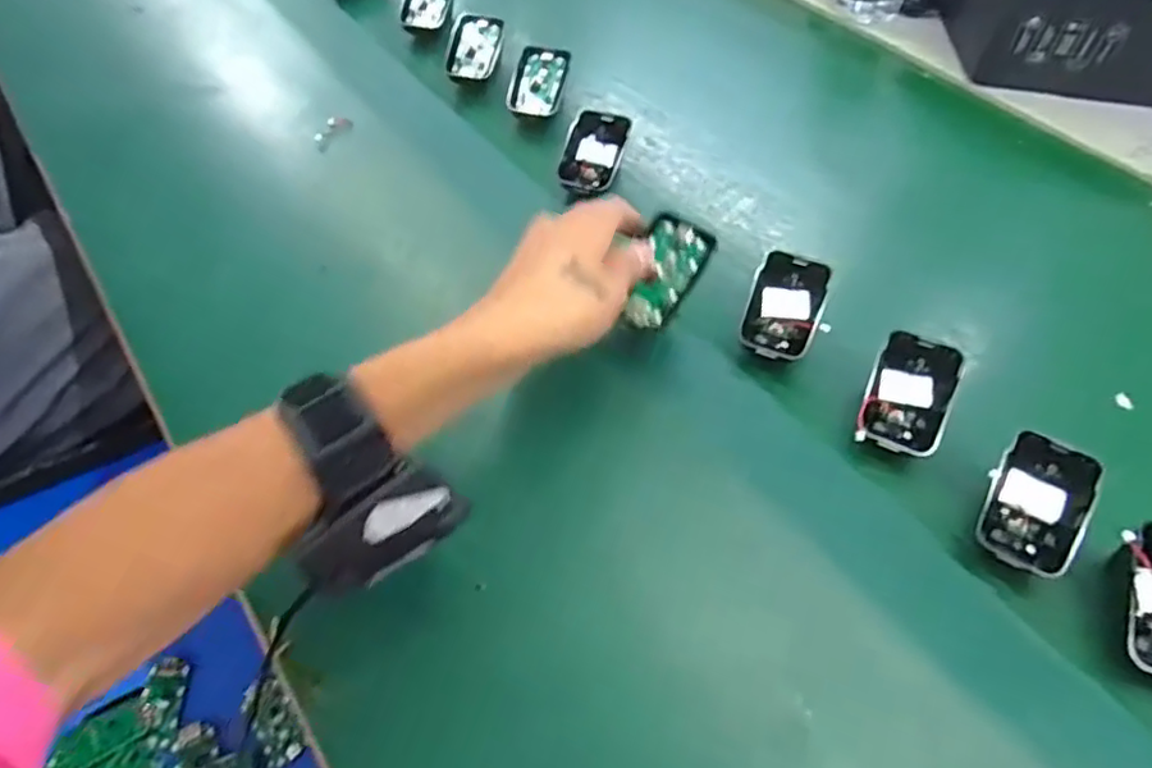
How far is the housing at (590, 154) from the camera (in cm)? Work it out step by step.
Edge pixels: (606, 112), (580, 199)
Physical size ≈ 6.8 cm
Size in the image = sqrt((606 - 580)^2 + (199 - 112)^2) = 91 px
Focal length ≈ 720 px
Depth = focal length * physical size / size in the image = 720 * 6.8 / 91 = 53.8 cm
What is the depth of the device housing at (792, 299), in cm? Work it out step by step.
Edge pixels: (800, 256), (770, 359)
Physical size ≈ 6.7 cm
Size in the image = sqrt((800 - 770)^2 + (359 - 256)^2) = 107 px
Depth = focal length * physical size / size in the image = 720 * 6.7 / 107 = 45.1 cm
